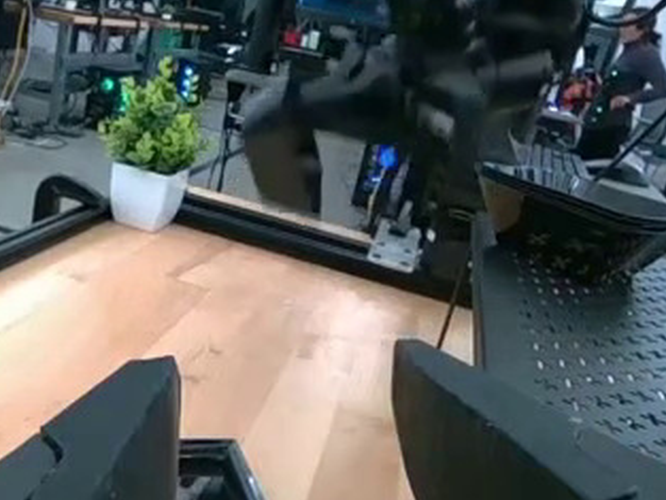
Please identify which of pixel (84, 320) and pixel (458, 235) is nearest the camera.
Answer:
Pixel (84, 320) sits closer.
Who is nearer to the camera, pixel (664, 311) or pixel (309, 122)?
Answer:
Pixel (664, 311), it seems.
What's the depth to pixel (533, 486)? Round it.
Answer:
Close to 0.07 m.
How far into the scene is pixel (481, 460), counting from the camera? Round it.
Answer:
About 0.08 m from the camera.
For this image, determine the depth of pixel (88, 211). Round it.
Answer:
About 0.72 m from the camera.
